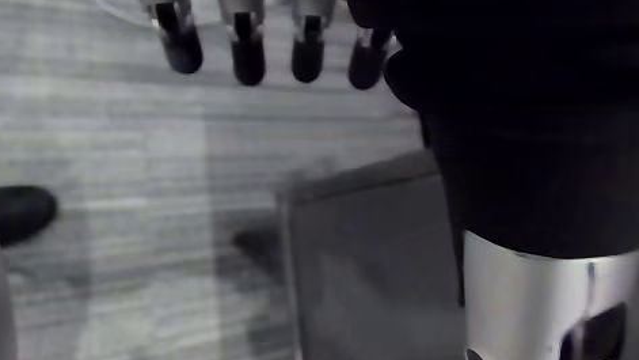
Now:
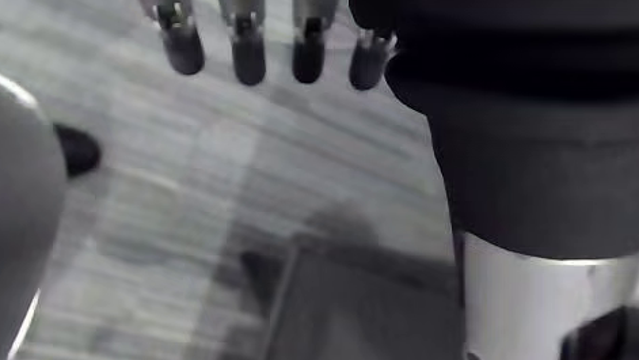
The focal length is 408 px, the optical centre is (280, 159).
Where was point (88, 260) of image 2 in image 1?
[90, 305]
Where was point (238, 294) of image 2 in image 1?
[245, 274]
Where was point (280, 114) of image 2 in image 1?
[216, 96]
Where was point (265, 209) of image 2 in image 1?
[238, 189]
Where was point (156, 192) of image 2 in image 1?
[129, 214]
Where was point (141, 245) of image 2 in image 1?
[136, 269]
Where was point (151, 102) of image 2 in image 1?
[86, 131]
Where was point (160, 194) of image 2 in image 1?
[134, 215]
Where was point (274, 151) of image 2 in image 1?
[225, 132]
